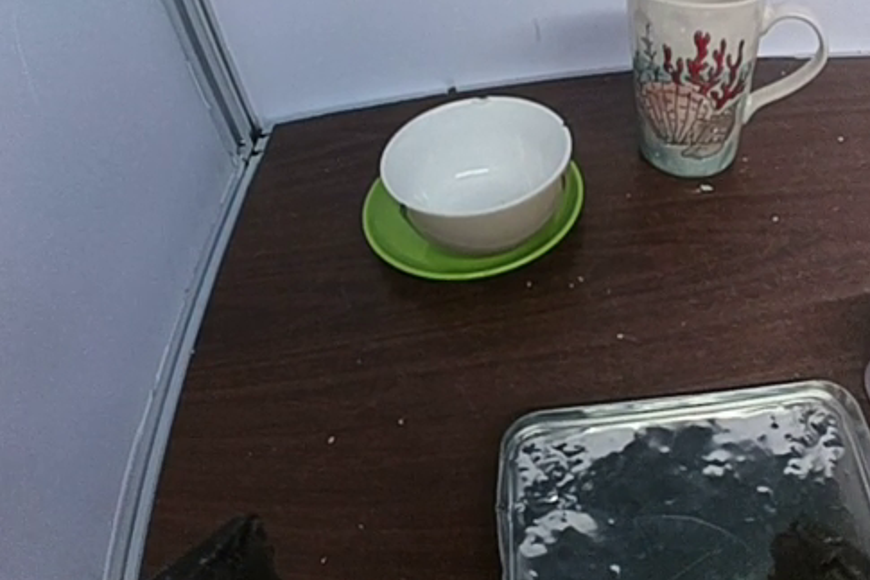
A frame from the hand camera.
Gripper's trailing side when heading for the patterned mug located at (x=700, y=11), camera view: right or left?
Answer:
left
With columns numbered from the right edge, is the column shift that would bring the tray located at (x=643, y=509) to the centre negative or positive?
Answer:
positive
